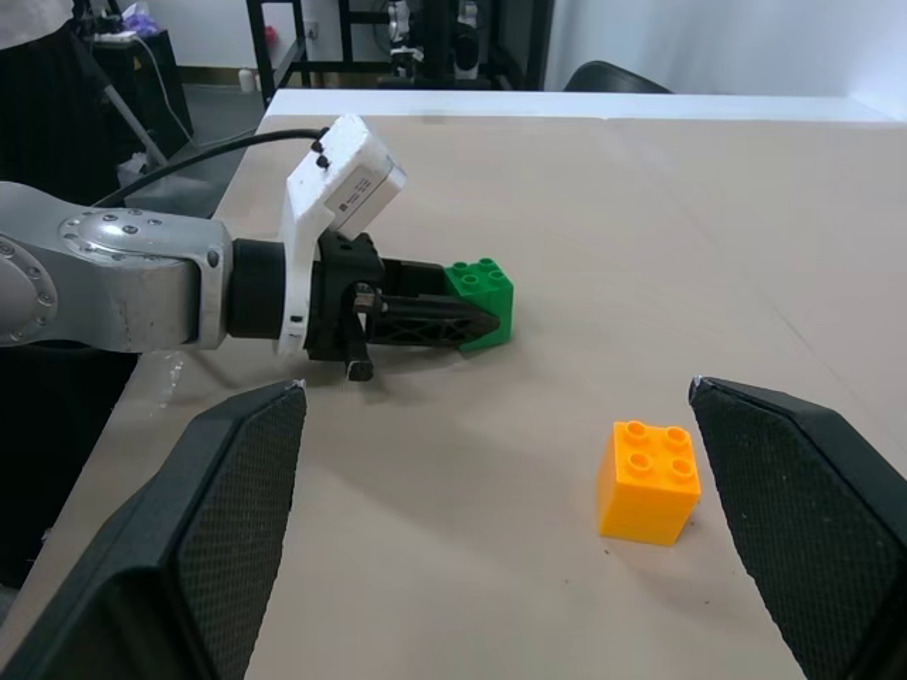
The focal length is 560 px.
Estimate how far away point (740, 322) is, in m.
0.342
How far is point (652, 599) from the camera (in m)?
0.203
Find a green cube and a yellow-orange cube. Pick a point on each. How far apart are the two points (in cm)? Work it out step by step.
Green cube: at (479, 282), depth ≈ 29.1 cm
Yellow-orange cube: at (649, 489), depth ≈ 20.0 cm
Gap across the image ≈ 10.0 cm
Depth gap = 29.1 - 20.0 = 9.1 cm
Straight-line distance = √(gap across the image² + depth gap²) = √(10.0² + 9.1²) = 13.5 cm
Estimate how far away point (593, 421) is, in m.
0.272
